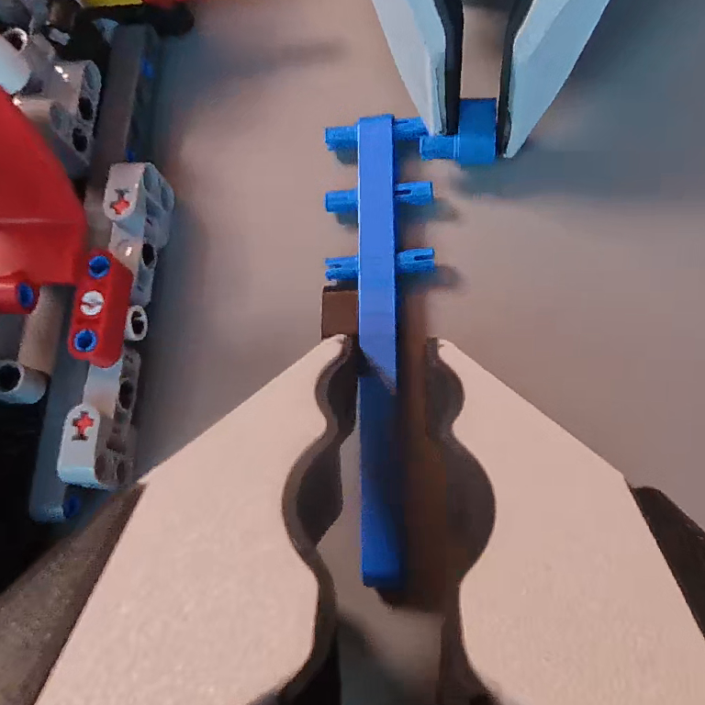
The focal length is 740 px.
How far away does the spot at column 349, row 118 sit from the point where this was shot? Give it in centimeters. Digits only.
18.0

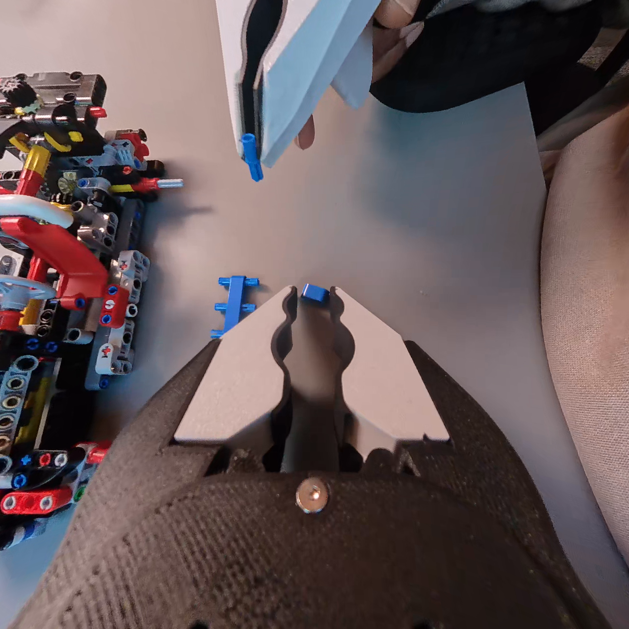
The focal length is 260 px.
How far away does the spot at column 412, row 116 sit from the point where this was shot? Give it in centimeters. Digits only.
19.0

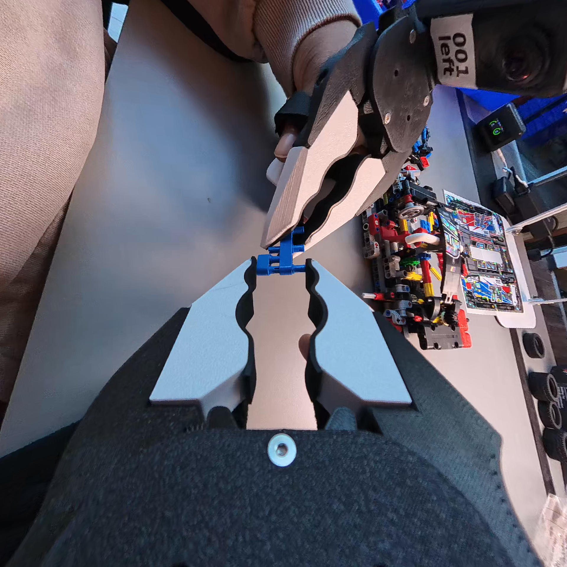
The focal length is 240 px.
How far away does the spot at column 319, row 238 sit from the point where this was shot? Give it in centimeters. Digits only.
16.7

